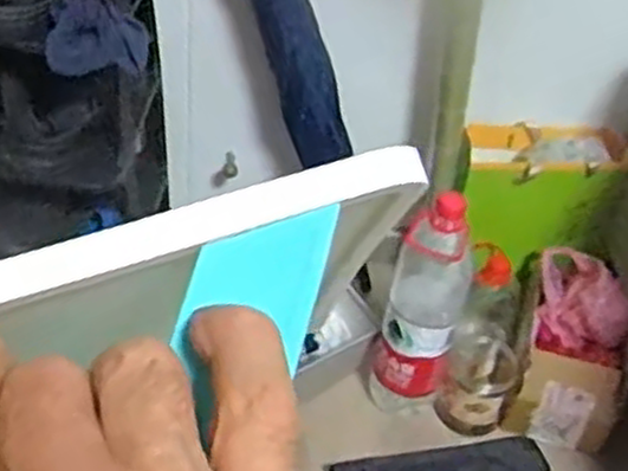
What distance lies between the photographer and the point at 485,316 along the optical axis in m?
1.181

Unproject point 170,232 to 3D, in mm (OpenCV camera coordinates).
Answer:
(-36, -1, 218)

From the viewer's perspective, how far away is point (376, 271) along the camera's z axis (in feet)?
4.135

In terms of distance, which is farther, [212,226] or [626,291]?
[626,291]

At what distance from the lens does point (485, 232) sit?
1180mm

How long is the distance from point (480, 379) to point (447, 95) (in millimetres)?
342

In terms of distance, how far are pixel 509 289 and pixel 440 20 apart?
0.356 m

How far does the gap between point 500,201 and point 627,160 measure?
0.166 metres

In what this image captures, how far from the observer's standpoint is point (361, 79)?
108.2cm

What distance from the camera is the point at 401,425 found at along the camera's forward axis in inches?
42.35

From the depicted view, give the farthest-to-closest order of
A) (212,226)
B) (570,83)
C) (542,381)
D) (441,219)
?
(570,83)
(542,381)
(441,219)
(212,226)

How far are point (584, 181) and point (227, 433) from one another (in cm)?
99.6

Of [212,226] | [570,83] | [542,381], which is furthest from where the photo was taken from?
[570,83]

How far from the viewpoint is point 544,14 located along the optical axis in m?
1.158

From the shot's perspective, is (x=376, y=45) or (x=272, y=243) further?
(x=376, y=45)

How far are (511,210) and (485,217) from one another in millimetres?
39

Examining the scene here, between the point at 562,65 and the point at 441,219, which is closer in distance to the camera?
the point at 441,219

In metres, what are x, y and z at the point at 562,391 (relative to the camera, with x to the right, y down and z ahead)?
(0.290, 0.182, 1.040)

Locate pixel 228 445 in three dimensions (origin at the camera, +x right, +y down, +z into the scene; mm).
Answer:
(-16, 41, 170)

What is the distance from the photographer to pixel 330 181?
0.743ft

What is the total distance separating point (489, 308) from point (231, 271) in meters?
1.001

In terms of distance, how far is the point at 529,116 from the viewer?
118.3cm

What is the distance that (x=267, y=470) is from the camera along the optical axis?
0.556ft
